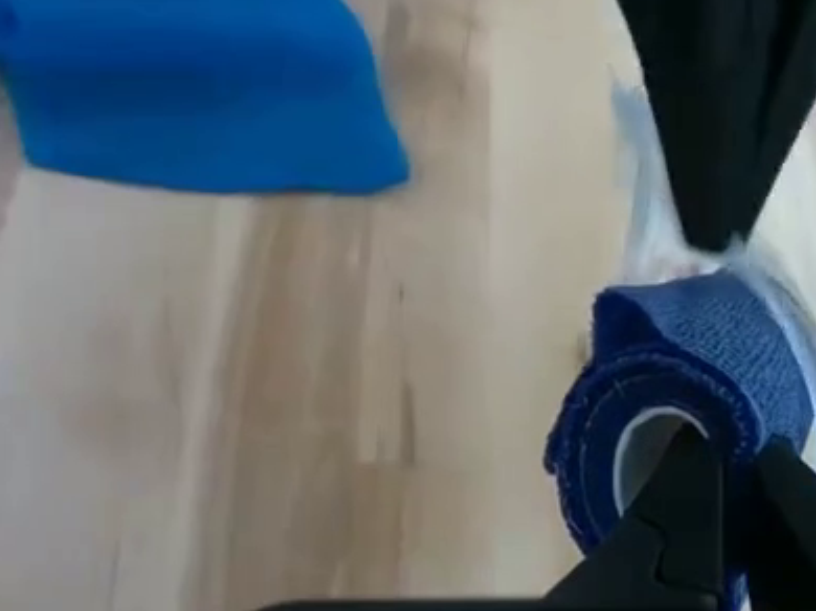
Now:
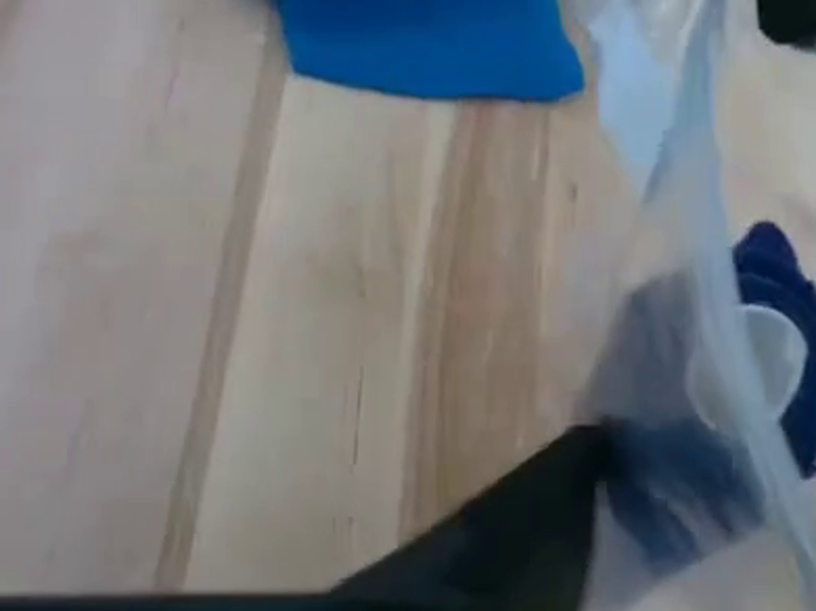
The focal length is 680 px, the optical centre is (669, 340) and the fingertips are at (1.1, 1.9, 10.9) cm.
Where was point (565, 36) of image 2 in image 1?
[388, 119]
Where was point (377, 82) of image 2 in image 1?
[149, 176]
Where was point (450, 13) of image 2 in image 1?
[247, 98]
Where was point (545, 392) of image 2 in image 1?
[366, 524]
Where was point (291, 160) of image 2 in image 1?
[24, 273]
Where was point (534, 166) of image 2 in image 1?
[352, 266]
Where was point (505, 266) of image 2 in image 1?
[314, 385]
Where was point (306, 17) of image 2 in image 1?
[43, 97]
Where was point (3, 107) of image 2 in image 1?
out of view
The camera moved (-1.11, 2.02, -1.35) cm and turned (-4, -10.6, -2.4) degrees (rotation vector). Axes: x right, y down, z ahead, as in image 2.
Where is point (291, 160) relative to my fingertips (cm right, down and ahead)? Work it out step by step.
Match in image 1: (24, 273)
Lens distortion: small
Corrected for the turn = (24, 273) rotated by (4, 10.6, 2.4) degrees = (228, 216)
Disparity in x = 228 - 291 = -63 px
Pixels from centre = 228 - 669 = -441 px
Depth = (focal length × move right - pixels from centre × move ahead) / disparity = (680 × (-1.11) - (-441) × (-1.35)) / (-63) = (-754.8 - 595.35) / (-63) = -1350.15 / (-63) = 21.4 cm
Right of the camera = (x - centre x) × depth / focal length = (291 - 669) × 21.4 / 680 = -11.9 cm
Down from the camera = (y - centre y) × depth / focal length = (160 - 340) × 21.4 / 680 = -5.7 cm
Offset = (right, down, depth) - fingertips = (-11.9, -5.7, 21.4) - (1.1, 1.9, 10.9) = (-13.0, -7.6, 10.5) cm
Between the fingers? no
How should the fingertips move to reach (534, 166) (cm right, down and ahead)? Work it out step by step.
Match in image 1: (352, 266)
Lens distortion: small
Corrected for the turn = (352, 266) rotated by (4, 10.6, 2.4) degrees = (496, 214)
Disparity in y = 214 - 166 = 48 px
Pixels from centre = 214 - 340 = -126 px
Depth = (focal length × move down - pixels from centre × move ahead) / disparity = (680 × 2.02 - (-126) × (-1.35)) / 48 = (1373.6 - 170.1) / 48 = 1203.5 / 48 = 25.1 cm
Right of the camera = (x - centre x) × depth / focal length = (534 - 669) × 25.1 / 680 = -5.0 cm
Down from the camera = (y - centre y) × depth / focal length = (166 - 340) × 25.1 / 680 = -6.4 cm
Offset = (right, down, depth) - fingertips = (-5.0, -6.4, 25.1) - (1.1, 1.9, 10.9) = (-6.1, -8.3, 14.2) cm
Between the fingers? no
